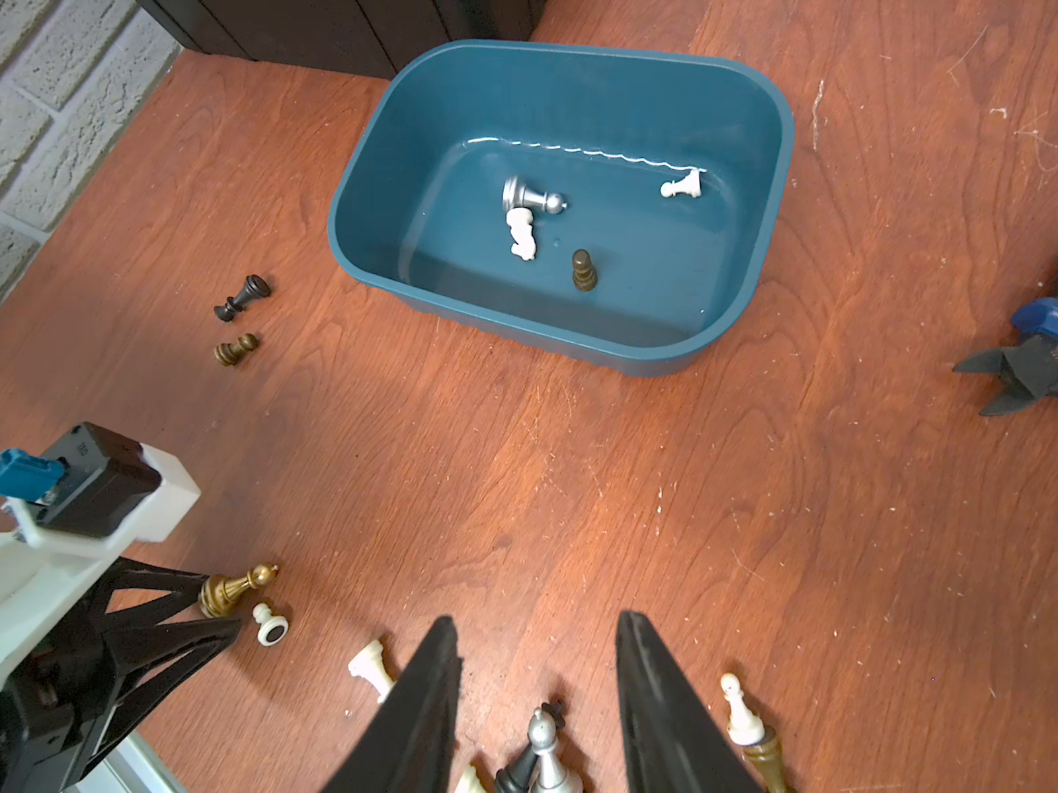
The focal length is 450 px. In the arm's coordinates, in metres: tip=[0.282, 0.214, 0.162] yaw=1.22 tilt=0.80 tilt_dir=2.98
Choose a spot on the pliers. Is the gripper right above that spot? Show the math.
Pliers: at (1036, 364)
Spot straight below the gripper: (603, 585)
Error right in the image ~ 0.205 m
Error up in the image ~ 0.095 m
Image right, in the arm's axes = (cos(yaw), sin(yaw)) = (cos(1.22), sin(1.22)) = (0.344, 0.939)
Image up, in the arm's axes = (-sin(yaw), cos(yaw)) = (-0.939, 0.344)
Move = error right * image right + error up * image up = 0.205 * (0.344, 0.939) + 0.095 * (-0.939, 0.344) = (-0.019, 0.225) m
New position = tip + move = (0.282, 0.214) + (-0.019, 0.225) = (0.263, 0.439) m
Length of the move = sqrt((-0.019)**2 + 0.225**2) = 0.226 m
Lined up (within 0.02 m)? 0.226 >= 0.02, so no
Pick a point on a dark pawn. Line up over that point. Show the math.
Dark pawn: at (583, 269)
Spot straight below the gripper: (603, 585)
Error right in the image ~ -0.005 m
Error up in the image ~ 0.167 m
Image right, in the arm's axes = (cos(yaw), sin(yaw)) = (cos(1.22), sin(1.22)) = (0.344, 0.939)
Image up, in the arm's axes = (-sin(yaw), cos(yaw)) = (-0.939, 0.344)
Move = error right * image right + error up * image up = -0.005 * (0.344, 0.939) + 0.167 * (-0.939, 0.344) = (-0.159, 0.053) m
New position = tip + move = (0.282, 0.214) + (-0.159, 0.053) = (0.123, 0.267) m
Length of the move = sqrt((-0.159)**2 + 0.053**2) = 0.168 m
Lined up before moving (within 0.02 m)? 0.168 >= 0.02, so no
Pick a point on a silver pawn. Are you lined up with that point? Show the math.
Silver pawn: at (530, 195)
Spot straight below the gripper: (603, 585)
Error right in the image ~ -0.040 m
Error up in the image ~ 0.229 m
Image right, in the arm's axes = (cos(yaw), sin(yaw)) = (cos(1.22), sin(1.22)) = (0.344, 0.939)
Image up, in the arm's axes = (-sin(yaw), cos(yaw)) = (-0.939, 0.344)
Move = error right * image right + error up * image up = -0.040 * (0.344, 0.939) + 0.229 * (-0.939, 0.344) = (-0.229, 0.041) m
New position = tip + move = (0.282, 0.214) + (-0.229, 0.041) = (0.053, 0.255) m
Length of the move = sqrt((-0.229)**2 + 0.041**2) = 0.233 m
Lined up (within 0.02 m)? 0.233 >= 0.02, so no
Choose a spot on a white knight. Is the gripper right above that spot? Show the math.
White knight: at (520, 233)
Spot straight below the gripper: (603, 585)
Error right in the image ~ -0.048 m
Error up in the image ~ 0.204 m
Image right, in the arm's axes = (cos(yaw), sin(yaw)) = (cos(1.22), sin(1.22)) = (0.344, 0.939)
Image up, in the arm's axes = (-sin(yaw), cos(yaw)) = (-0.939, 0.344)
Move = error right * image right + error up * image up = -0.048 * (0.344, 0.939) + 0.204 * (-0.939, 0.344) = (-0.208, 0.025) m
New position = tip + move = (0.282, 0.214) + (-0.208, 0.025) = (0.074, 0.239) m
Length of the move = sqrt((-0.208)**2 + 0.025**2) = 0.209 m
Lined up (within 0.02 m)? 0.209 >= 0.02, so no
